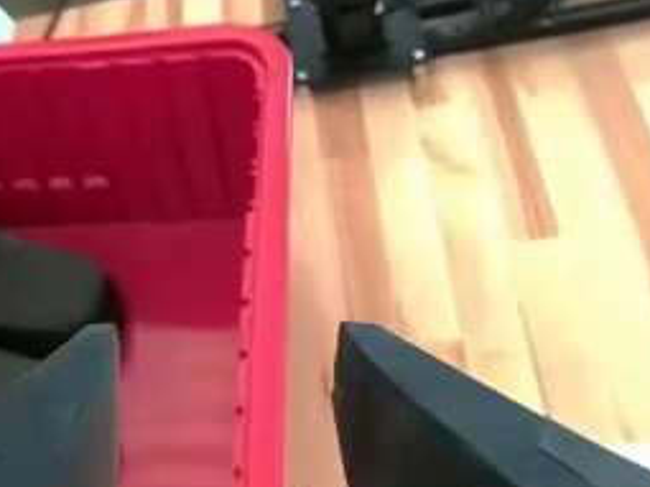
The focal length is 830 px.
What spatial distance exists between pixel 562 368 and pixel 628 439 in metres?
0.062

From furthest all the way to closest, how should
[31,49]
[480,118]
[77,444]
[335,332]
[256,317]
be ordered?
[480,118] → [335,332] → [31,49] → [256,317] → [77,444]

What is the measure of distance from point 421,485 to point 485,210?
650mm

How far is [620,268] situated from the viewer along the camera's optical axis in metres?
0.673

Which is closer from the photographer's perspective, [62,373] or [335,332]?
[62,373]

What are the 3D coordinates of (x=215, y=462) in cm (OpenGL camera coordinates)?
(-8.1, -16.0, -60.3)

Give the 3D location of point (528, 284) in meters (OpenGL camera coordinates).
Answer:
(0.150, -0.030, -0.673)

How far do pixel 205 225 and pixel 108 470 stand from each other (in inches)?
25.14

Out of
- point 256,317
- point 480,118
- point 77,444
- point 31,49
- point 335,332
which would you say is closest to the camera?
point 77,444

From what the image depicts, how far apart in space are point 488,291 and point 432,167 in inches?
5.29

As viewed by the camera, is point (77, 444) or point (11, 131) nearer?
point (77, 444)

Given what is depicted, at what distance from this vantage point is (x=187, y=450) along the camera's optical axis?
610mm

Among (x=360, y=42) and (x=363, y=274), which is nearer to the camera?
(x=363, y=274)

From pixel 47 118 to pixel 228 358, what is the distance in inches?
9.34

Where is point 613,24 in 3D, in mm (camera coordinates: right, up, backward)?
(260, 204, -822)

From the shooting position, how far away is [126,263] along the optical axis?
711 mm

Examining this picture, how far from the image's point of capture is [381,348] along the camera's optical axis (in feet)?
0.322

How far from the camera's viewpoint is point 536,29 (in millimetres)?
818

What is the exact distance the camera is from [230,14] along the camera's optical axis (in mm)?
910

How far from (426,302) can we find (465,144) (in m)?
0.165

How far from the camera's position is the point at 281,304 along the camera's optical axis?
1.485 ft

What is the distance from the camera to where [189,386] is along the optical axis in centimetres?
64.0

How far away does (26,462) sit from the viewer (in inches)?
2.51
